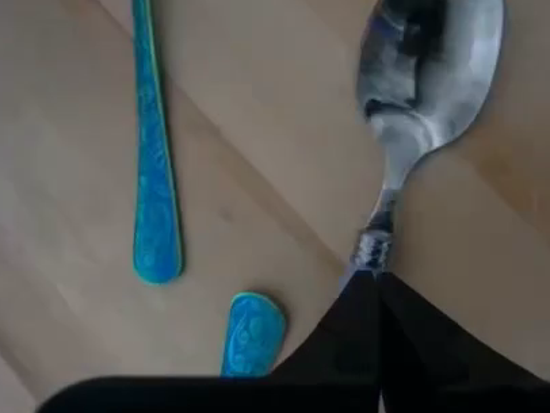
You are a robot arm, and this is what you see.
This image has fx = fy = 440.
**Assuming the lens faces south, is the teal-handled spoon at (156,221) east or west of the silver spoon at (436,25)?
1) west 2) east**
2) east

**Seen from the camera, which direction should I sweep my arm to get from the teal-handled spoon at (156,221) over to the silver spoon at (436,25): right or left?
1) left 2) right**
2) right

